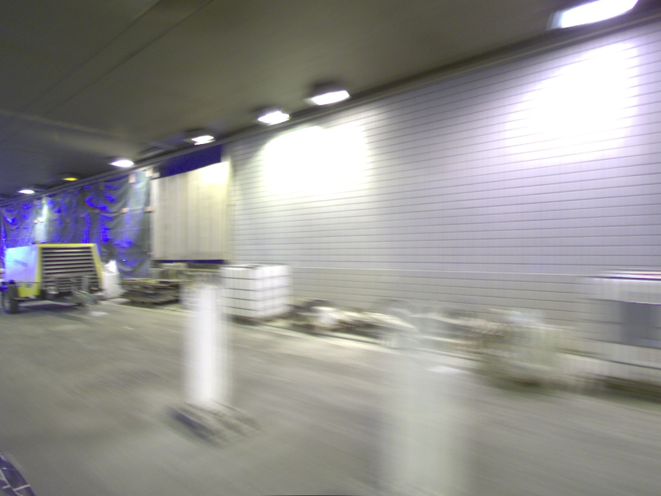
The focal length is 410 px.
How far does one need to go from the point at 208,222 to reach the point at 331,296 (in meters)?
4.56

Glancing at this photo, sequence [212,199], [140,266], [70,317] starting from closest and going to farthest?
1. [70,317]
2. [212,199]
3. [140,266]

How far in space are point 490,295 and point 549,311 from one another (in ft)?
2.70

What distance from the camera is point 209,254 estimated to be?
435 inches

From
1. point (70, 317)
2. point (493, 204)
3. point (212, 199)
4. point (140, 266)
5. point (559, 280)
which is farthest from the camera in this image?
point (140, 266)

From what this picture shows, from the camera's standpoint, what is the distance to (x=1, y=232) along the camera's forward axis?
22.2 m

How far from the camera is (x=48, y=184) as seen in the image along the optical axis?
17599mm

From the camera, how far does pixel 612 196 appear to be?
5.53 meters

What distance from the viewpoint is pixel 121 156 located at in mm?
12706

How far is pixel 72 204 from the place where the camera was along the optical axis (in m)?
16.8

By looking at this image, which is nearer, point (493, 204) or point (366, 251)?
point (493, 204)

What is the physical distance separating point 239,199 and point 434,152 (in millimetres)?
5245

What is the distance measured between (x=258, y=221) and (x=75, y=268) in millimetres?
4774

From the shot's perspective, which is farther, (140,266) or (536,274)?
(140,266)

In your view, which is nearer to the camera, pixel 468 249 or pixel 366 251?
pixel 468 249

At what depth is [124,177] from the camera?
46.3 feet

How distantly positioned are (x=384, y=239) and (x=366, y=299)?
3.80ft

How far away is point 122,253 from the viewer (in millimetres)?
13922

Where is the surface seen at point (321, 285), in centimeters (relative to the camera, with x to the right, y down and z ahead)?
(-20, 76, 860)

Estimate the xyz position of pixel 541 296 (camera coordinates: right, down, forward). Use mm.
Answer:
(2983, 674, 5955)

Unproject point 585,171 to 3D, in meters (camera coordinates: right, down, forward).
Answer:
(3.44, -1.01, 5.70)

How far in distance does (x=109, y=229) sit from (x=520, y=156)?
13.7 meters

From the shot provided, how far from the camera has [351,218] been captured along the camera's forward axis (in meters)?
8.22
